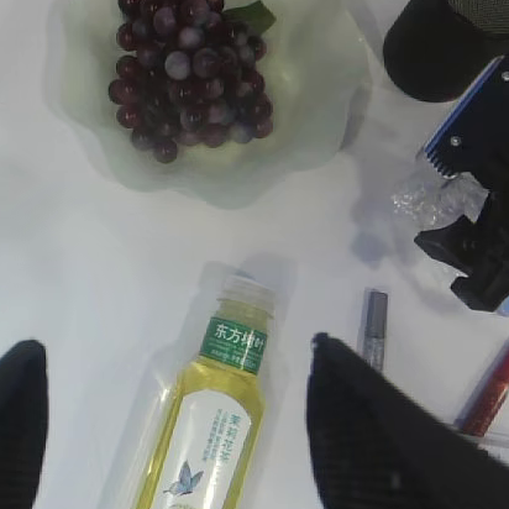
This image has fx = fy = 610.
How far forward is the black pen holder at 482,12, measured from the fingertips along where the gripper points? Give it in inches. 12.6 in
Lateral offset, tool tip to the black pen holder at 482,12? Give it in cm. Right: 20.0 cm
